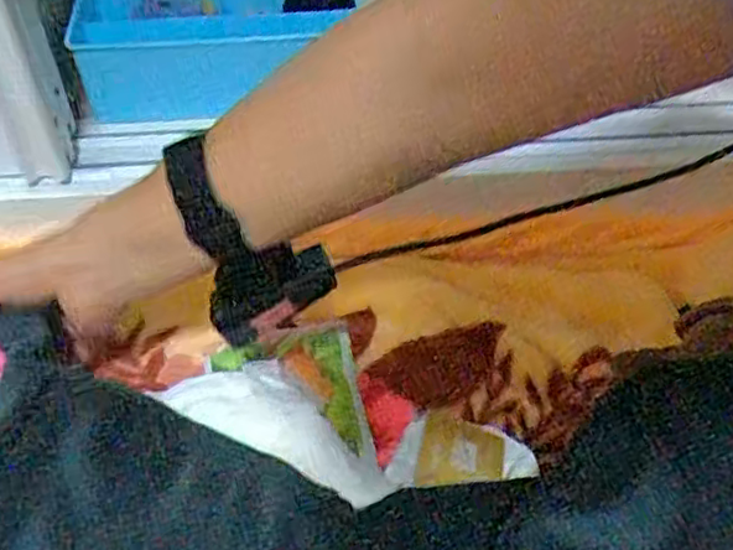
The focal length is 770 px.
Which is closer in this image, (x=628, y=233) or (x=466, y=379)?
(x=466, y=379)

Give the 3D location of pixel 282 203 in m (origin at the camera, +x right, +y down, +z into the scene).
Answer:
(-0.043, -0.037, 0.398)

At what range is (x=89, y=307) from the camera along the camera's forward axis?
43.5 cm

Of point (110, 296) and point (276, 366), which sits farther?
point (276, 366)

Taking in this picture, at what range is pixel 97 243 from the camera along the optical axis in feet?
1.34

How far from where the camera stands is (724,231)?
0.64m

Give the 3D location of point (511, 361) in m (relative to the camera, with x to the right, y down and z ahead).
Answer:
(0.103, 0.061, 0.541)

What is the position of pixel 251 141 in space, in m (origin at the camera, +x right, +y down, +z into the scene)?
(-0.057, -0.067, 0.383)

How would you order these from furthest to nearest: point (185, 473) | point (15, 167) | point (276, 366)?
point (15, 167) → point (276, 366) → point (185, 473)

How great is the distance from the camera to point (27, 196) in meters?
0.60

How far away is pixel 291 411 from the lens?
17.28 inches

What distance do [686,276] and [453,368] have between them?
243 millimetres

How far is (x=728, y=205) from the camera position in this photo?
25.38 inches

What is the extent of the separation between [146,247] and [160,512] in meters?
0.14

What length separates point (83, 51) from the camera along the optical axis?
0.61 meters

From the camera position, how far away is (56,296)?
0.43 metres

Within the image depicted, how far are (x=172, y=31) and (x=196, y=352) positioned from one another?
0.883ft

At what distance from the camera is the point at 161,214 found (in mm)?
395

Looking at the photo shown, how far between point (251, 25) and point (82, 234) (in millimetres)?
314

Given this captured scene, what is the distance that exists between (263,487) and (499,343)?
0.22 m

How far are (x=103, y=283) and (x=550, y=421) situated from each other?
29.3 centimetres

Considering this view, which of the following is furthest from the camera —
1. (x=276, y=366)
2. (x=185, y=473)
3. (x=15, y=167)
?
(x=15, y=167)
